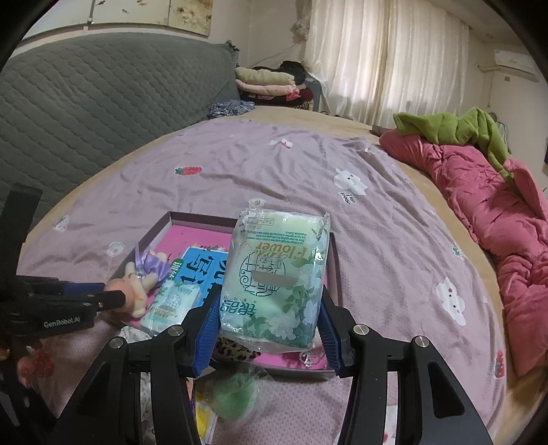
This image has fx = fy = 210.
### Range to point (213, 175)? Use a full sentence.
The distance from the camera to point (213, 175) is 506 mm.

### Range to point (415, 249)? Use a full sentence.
The distance from the camera to point (415, 249) is 351 mm.

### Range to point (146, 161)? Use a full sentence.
The distance from the camera to point (146, 161) is 565 mm.

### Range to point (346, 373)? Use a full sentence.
The distance from the camera to point (346, 373) is 62 mm.

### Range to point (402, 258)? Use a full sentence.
The distance from the camera to point (402, 258) is 329 mm.

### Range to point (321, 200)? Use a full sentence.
The distance from the camera to point (321, 200) is 446 mm.

